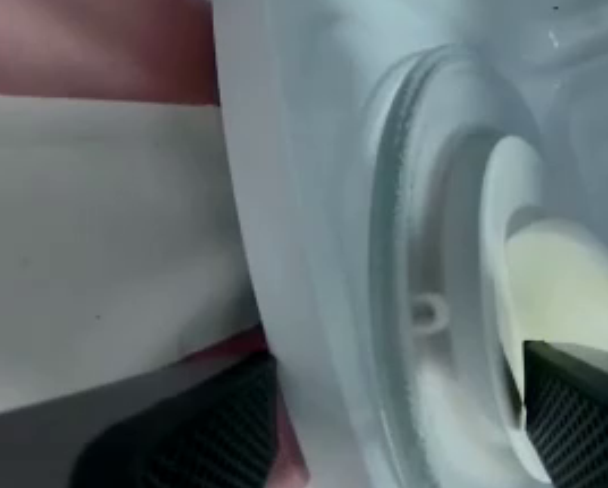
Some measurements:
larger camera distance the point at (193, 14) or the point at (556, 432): the point at (193, 14)
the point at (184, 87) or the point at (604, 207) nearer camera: the point at (184, 87)
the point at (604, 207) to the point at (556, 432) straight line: 0.231 m
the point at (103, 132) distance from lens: 0.093 m
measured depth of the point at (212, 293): 0.108 m
